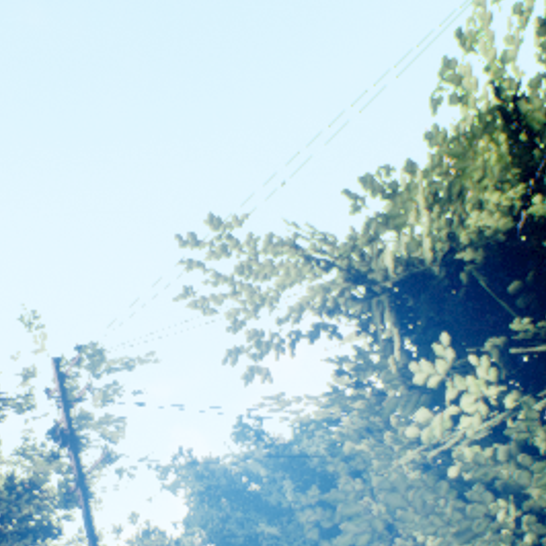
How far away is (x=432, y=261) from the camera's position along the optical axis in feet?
10.9

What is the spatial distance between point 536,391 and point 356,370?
97 centimetres

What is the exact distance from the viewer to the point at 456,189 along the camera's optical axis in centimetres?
323

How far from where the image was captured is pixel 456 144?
3244 millimetres

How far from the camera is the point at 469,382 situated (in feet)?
8.53

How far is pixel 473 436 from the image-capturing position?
2325 millimetres

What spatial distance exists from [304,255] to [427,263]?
0.60 m

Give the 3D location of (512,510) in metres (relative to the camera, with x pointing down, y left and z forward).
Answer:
(0.89, -0.88, 2.47)

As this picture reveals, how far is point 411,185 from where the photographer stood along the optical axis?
3.08 m

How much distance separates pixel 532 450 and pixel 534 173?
1246 mm

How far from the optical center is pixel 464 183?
3.56 meters

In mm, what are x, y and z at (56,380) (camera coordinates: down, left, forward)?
(2498, 5040, 14588)

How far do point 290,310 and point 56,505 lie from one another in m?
18.2

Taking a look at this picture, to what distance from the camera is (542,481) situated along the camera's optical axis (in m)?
1.80

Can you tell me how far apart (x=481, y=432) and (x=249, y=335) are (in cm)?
165

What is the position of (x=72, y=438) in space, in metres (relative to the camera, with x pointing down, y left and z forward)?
(3.66, 4.44, 13.75)

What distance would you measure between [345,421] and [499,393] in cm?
122

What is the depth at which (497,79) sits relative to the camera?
370cm

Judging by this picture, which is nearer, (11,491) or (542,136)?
(542,136)
